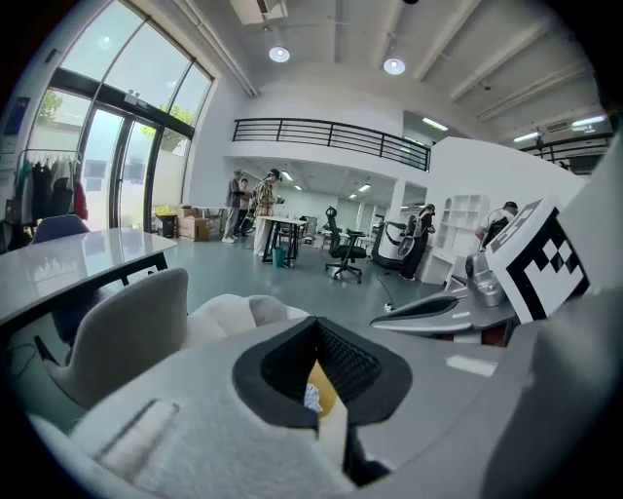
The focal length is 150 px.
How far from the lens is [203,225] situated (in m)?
2.786

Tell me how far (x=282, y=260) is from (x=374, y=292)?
141.7 centimetres

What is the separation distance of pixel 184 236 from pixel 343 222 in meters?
6.313

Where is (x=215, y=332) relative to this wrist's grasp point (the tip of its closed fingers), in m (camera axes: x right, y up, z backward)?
(-0.370, -0.264, -0.329)

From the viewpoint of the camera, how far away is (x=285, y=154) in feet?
11.406

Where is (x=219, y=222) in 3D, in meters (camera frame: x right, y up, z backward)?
(-2.535, 0.654, -3.543)

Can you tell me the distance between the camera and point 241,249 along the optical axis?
2.770 m

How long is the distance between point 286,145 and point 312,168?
1.287m

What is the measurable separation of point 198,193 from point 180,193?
444mm

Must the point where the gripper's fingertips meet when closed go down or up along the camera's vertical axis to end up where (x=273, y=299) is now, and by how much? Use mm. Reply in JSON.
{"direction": "down", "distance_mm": 258}

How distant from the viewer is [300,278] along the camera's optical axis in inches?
78.86

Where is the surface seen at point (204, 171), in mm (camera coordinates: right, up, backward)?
(-2832, 1979, -3069)

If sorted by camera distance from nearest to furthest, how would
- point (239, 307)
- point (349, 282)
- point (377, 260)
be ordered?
1. point (239, 307)
2. point (349, 282)
3. point (377, 260)

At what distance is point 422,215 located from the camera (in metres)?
2.361

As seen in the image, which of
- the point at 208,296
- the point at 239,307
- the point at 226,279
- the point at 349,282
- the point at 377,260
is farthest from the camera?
the point at 377,260

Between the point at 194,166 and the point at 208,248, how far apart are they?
7.153ft

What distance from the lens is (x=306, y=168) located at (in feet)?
15.119

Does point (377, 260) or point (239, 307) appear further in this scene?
point (377, 260)

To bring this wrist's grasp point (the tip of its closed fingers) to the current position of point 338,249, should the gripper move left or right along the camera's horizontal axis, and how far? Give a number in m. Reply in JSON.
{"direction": "right", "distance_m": 0.361}

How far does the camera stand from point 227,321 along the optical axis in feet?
1.689

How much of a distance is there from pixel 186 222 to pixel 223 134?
2.779 metres

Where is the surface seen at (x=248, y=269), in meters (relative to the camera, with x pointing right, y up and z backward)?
(-0.910, -0.316, -1.949)

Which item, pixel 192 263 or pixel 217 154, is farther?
pixel 217 154

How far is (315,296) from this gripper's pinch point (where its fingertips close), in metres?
1.568

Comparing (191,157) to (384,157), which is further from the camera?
(384,157)

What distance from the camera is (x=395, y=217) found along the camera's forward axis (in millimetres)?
3688

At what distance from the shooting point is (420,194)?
430.9cm
